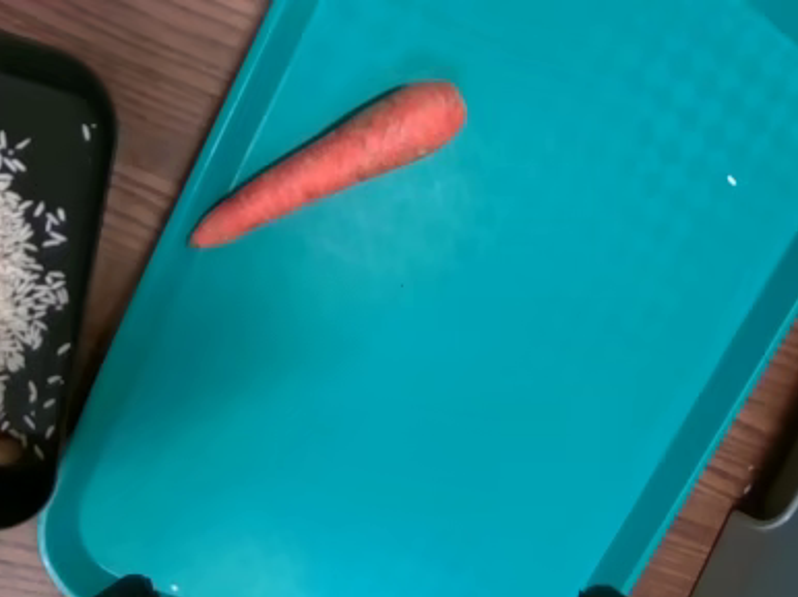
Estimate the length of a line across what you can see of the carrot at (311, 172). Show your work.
True span ≈ 12.4 cm
Edges: (194, 231), (460, 98)
Apparent span = √((460 − 194)² + (231 − 98)²) = 297 px
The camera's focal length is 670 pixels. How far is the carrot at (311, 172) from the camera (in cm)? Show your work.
Distance from the camera = focal length × true span / apparent span = 670 × 12.4 / 297 = 28.0 cm
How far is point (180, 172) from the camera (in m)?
0.287
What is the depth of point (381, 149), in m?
0.275
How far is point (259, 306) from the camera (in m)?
0.306
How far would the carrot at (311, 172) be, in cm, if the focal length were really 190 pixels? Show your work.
Distance from the camera = focal length × true span / apparent span = 190 × 12.4 / 297 = 7.9 cm
